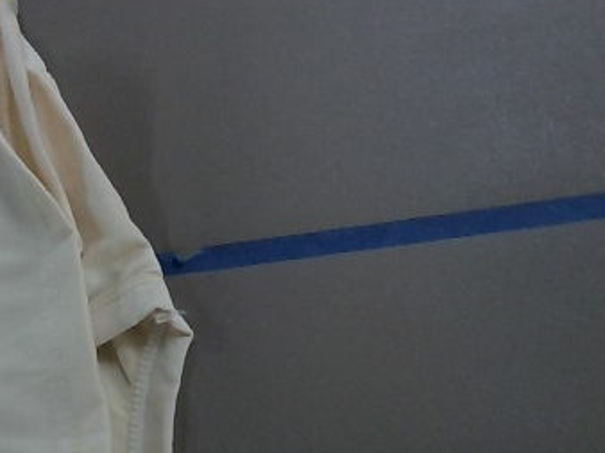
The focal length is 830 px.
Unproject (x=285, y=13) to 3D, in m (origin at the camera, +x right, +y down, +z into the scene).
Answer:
(-0.007, -0.089, 0.354)

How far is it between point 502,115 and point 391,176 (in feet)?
0.157

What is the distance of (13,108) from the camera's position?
339 millimetres

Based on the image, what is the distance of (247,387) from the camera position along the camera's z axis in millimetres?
294

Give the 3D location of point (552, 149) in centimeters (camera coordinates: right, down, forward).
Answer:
(9.2, -2.8, 31.5)

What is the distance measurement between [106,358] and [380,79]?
0.501ft

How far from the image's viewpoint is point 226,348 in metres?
0.301

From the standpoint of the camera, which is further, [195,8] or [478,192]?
[195,8]

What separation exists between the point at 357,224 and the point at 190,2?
5.05 inches

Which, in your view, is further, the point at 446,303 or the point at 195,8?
the point at 195,8

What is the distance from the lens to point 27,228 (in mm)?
319

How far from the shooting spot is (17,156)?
32.9 centimetres

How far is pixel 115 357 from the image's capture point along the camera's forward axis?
0.994 feet

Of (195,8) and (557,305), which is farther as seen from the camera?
(195,8)

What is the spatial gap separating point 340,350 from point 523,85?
124 millimetres

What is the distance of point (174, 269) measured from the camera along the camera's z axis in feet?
1.038

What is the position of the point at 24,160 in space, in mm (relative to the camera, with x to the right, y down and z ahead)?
(-112, -27, 330)

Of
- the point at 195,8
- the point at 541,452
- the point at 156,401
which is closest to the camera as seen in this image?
the point at 541,452

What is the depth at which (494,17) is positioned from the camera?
0.340 metres

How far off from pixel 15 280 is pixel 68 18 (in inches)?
5.03

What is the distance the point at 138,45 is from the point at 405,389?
0.609 ft

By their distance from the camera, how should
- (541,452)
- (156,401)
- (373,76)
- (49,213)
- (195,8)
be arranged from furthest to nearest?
(195,8)
(373,76)
(49,213)
(156,401)
(541,452)

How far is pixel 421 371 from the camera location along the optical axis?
289 millimetres
